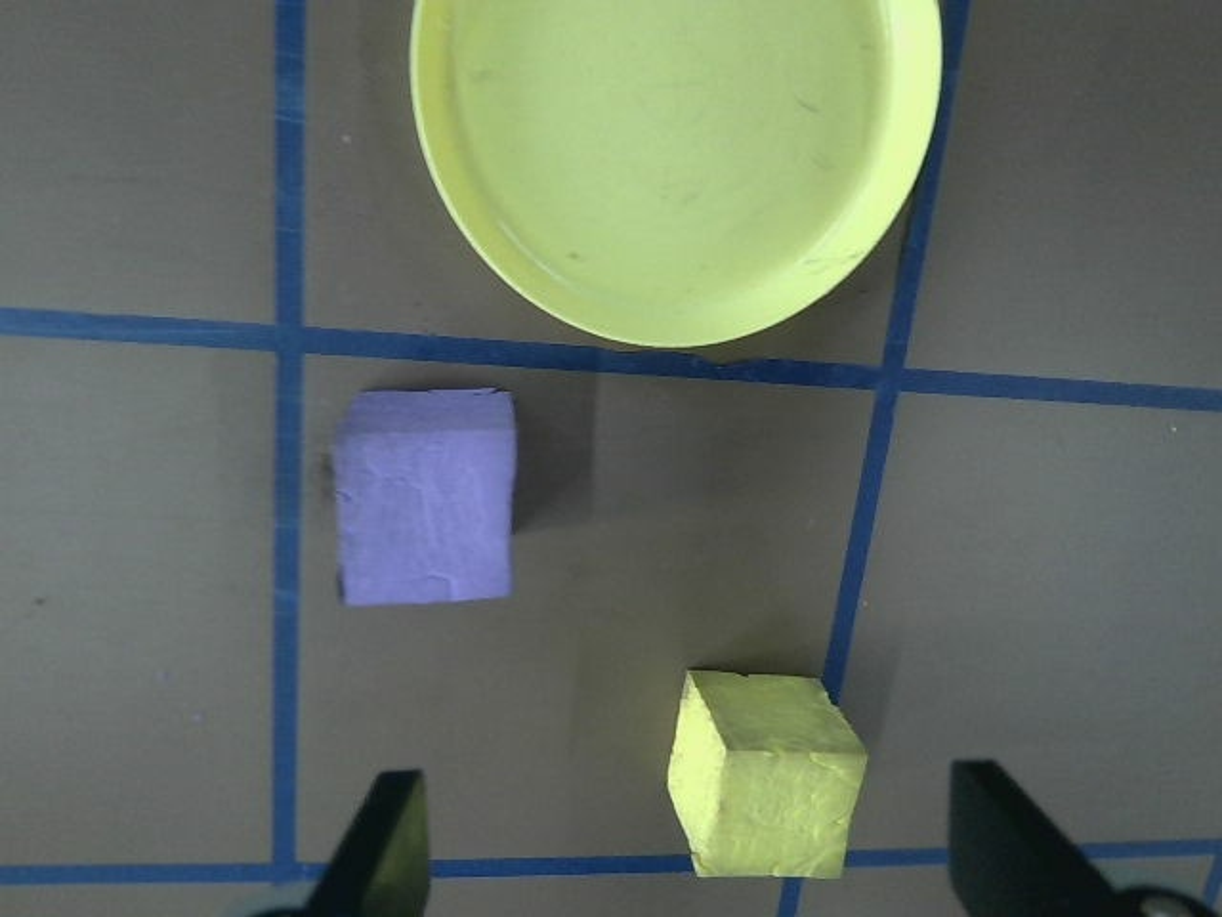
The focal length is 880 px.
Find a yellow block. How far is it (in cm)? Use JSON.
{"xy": [766, 774], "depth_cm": 33.9}
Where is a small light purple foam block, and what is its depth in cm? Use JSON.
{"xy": [426, 459], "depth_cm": 28.8}
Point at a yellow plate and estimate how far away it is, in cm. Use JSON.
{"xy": [673, 170], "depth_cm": 32.7}
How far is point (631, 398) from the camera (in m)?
0.353
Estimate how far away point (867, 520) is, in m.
0.383
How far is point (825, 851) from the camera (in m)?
0.354
